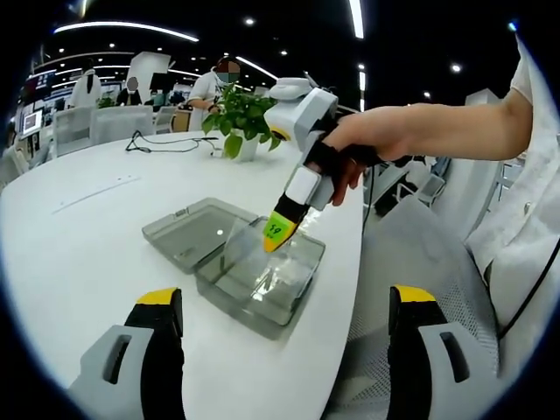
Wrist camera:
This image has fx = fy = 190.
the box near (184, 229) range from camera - 24.9 cm.
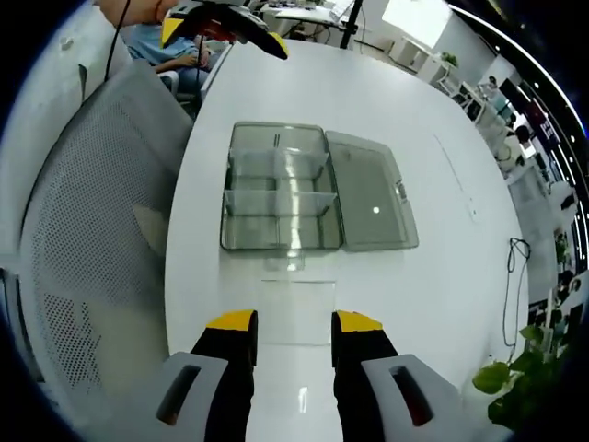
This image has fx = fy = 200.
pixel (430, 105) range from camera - 47.5 cm.
